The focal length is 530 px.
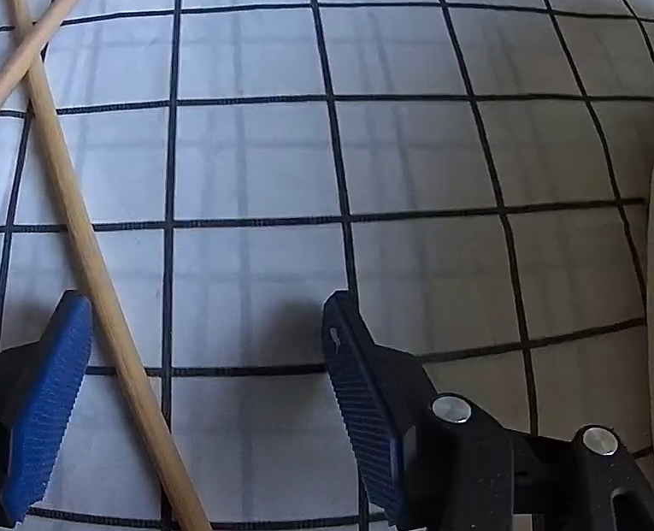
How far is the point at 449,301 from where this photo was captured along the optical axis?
0.14 metres

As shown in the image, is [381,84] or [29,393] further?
[381,84]

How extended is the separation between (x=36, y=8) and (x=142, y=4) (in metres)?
0.04

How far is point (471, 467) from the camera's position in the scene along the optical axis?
0.07 meters

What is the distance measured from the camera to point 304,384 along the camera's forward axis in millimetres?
128

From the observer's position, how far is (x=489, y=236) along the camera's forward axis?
0.15m

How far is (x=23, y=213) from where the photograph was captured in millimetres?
130

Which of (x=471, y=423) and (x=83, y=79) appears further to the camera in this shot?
(x=83, y=79)

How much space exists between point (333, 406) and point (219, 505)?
0.120 ft

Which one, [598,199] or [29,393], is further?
[598,199]

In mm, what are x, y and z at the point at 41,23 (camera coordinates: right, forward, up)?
(-94, 144, 81)

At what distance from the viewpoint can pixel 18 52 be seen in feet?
0.46

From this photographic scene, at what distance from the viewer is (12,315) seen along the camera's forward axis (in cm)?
12.2

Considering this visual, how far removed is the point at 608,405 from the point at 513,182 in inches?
2.87

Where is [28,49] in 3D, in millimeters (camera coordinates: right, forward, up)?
(-96, 141, 70)

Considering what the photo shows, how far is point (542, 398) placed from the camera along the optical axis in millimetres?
134

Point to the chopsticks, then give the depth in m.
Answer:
(67, 158), 0.135 m

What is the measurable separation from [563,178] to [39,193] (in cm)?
15.9
